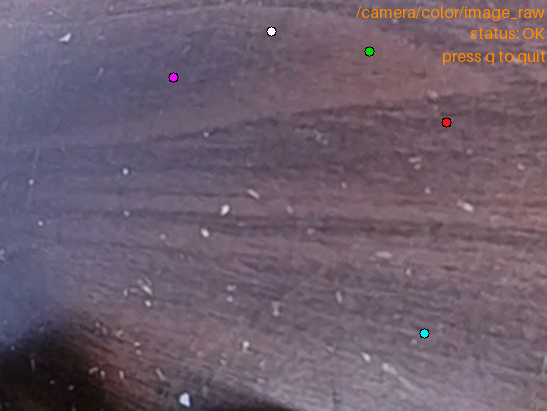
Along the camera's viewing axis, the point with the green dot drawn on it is 11.2 cm out.
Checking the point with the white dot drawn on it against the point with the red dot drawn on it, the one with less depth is the point with the red dot drawn on it.
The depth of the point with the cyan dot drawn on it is 9.7 cm.
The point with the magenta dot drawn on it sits 14.5 cm from the camera.
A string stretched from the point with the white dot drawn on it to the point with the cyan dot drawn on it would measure 7.0 cm.
